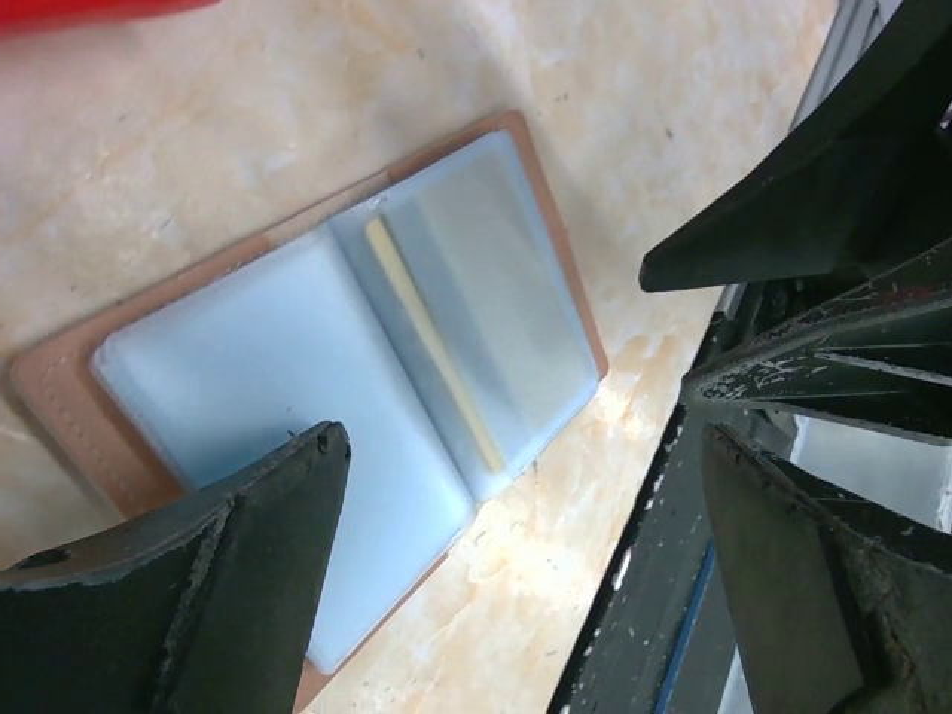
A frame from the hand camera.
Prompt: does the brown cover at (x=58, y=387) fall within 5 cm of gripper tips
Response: nope

